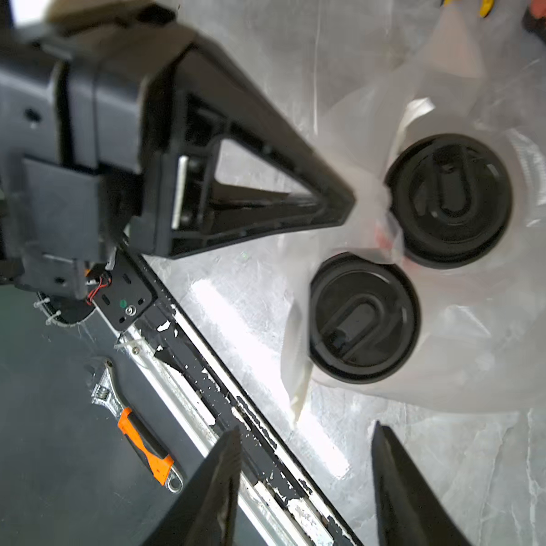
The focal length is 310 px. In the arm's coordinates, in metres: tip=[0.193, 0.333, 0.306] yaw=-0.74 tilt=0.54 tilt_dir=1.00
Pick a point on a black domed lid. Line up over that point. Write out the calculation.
Black domed lid: at (363, 326)
Going straight down, the gripper lands at: (319, 363)
Error right in the picture ~ 0.030 m
Error up in the picture ~ 0.023 m
Picture right, in the arm's axes = (cos(yaw), sin(yaw)) = (cos(-0.74), sin(-0.74)) = (0.738, -0.674)
Picture up, in the arm's axes = (-sin(yaw), cos(yaw)) = (0.674, 0.738)
Move = error right * picture right + error up * picture up = 0.030 * (0.738, -0.674) + 0.023 * (0.674, 0.738) = (0.038, -0.003) m
Goal = tip + move = (0.193, 0.333) + (0.038, -0.003) = (0.231, 0.330) m
Distance to move = sqrt(0.038**2 + (-0.003)**2) = 0.038 m
Lined up already (within 0.02 m)? 0.038 >= 0.02, so no
